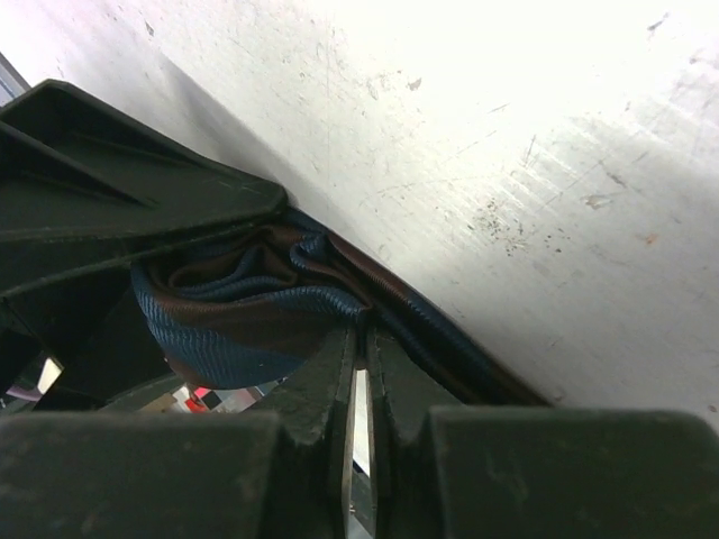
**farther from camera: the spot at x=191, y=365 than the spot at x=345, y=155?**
yes

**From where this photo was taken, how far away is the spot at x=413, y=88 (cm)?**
~8.7 cm

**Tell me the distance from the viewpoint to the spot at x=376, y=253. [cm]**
~13.1 cm

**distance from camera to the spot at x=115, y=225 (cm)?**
~13.5 cm

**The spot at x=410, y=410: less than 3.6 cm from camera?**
no

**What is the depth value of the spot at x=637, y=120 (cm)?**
~6.0 cm

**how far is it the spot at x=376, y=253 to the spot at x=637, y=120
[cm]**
~7.8 cm

